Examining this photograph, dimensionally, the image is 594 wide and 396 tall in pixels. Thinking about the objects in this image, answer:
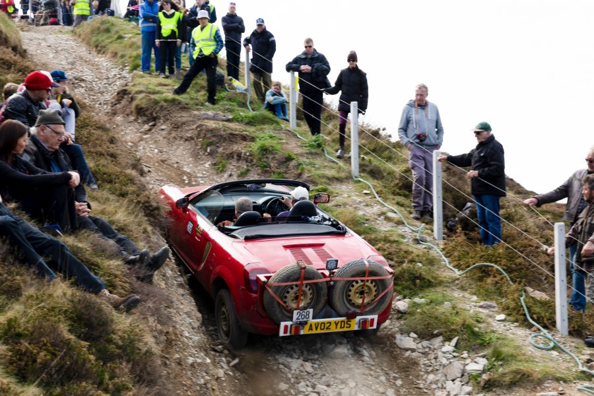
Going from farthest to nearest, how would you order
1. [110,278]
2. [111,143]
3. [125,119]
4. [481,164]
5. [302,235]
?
[125,119], [111,143], [481,164], [302,235], [110,278]

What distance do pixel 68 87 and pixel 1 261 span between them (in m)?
12.3

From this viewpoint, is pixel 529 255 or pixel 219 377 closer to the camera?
pixel 219 377

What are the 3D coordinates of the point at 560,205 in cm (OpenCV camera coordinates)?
(704, 20, 1756)

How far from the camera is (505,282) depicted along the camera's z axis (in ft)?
28.9

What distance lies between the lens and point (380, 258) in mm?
7684

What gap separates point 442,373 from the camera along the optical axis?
7.41 metres

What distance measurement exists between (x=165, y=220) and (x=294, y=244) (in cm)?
282

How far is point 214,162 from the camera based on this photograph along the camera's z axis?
1391cm

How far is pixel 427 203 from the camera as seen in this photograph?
11.4 m

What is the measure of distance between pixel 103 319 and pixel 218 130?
9.42 m

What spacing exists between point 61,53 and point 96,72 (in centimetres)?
254

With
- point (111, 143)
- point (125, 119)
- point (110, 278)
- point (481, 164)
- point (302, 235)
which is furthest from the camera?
point (125, 119)

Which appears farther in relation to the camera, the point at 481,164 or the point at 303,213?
the point at 481,164

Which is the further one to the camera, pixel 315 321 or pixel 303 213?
pixel 303 213

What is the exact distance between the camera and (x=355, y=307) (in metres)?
7.19

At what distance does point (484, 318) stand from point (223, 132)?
26.4 ft

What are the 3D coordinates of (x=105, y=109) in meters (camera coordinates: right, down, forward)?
(-4.77, -2.19, 16.39)

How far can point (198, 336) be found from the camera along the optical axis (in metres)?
7.40

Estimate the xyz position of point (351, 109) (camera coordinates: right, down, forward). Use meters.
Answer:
(1.04, -1.70, 12.58)

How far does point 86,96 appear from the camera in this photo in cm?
1691

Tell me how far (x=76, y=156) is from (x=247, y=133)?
6301 millimetres

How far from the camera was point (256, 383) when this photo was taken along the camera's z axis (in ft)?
22.7
